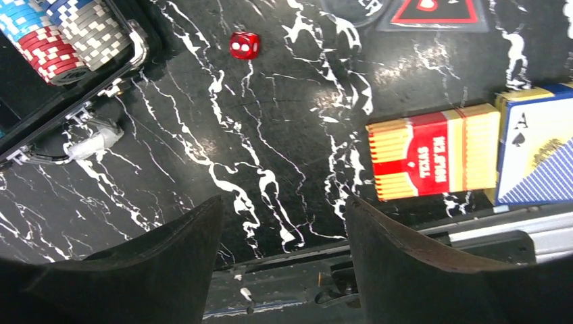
- the blue-checked card deck forward separation from the fingertips along the gripper's pointing direction (millimetres): 66
- measured depth of the red dice (millimetres): 214
- the red dice left/right of gripper: left
- the blue-checked card deck L/R of the gripper: right
